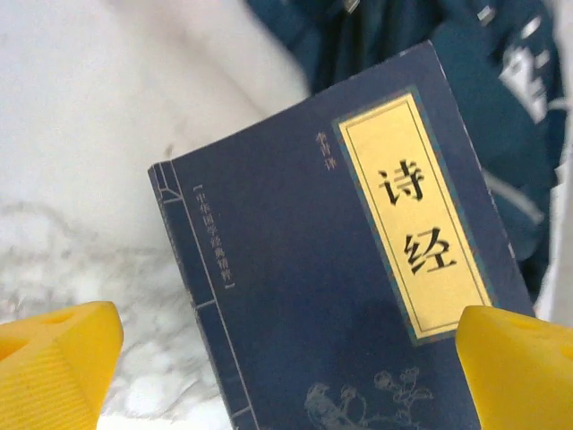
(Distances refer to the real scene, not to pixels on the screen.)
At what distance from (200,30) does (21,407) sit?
0.689 ft

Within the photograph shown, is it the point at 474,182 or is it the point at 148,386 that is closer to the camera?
the point at 474,182

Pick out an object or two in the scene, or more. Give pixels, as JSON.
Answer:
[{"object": "navy book", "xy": [295, 296]}]

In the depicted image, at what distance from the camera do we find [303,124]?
13.5 centimetres

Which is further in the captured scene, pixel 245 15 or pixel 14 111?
pixel 245 15

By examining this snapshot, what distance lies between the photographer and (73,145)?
171 millimetres

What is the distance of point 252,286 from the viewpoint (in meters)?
0.14

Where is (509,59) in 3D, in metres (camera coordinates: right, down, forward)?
(0.223, -0.153, 0.345)

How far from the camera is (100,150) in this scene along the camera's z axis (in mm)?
178

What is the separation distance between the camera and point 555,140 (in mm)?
440

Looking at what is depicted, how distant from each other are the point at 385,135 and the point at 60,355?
118mm

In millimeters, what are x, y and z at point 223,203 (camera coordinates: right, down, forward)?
(-25, -4, 141)

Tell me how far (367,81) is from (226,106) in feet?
0.38

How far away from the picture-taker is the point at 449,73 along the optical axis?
29.3cm

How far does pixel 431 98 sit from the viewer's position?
0.13 meters

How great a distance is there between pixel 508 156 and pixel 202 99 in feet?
0.98

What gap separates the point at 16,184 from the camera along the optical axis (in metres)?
0.16

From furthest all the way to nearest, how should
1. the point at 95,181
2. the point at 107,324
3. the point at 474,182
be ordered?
1. the point at 95,181
2. the point at 474,182
3. the point at 107,324
